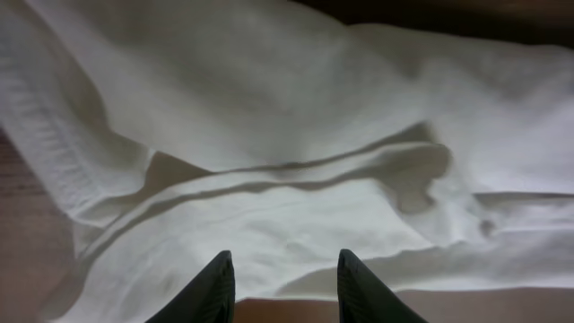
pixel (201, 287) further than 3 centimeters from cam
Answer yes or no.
Yes
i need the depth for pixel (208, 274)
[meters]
0.075
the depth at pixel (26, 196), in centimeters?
14.6
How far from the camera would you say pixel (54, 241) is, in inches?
6.5
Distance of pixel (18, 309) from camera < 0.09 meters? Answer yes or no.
No
